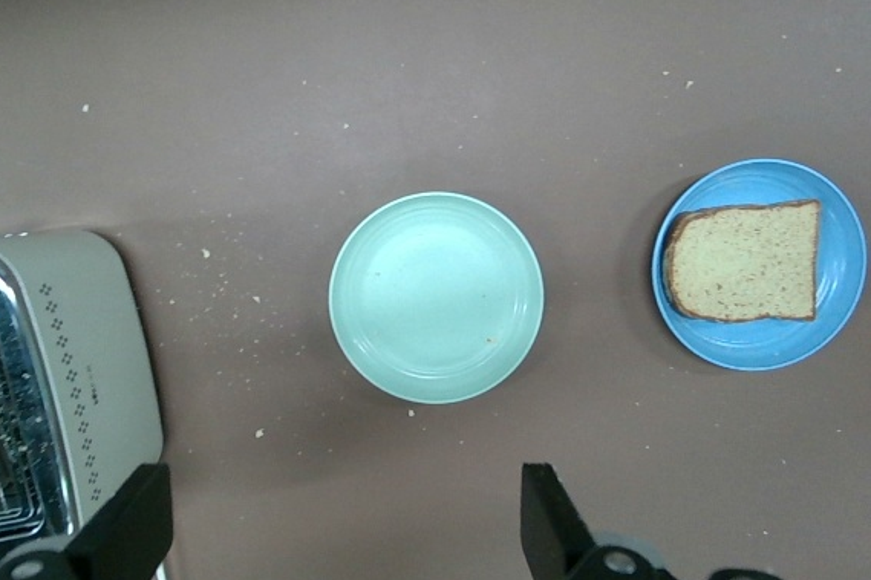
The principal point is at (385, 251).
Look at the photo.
What is the camera-relative position of the slice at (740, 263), in inches, with the axes x forward, y left, z up? (21.5, -12.9, -0.5)
Where in 3D space is the toaster, relative to the camera? Use the camera axes x forward, y left, z up and give the answer in inches. (15.6, 9.8, -2.2)
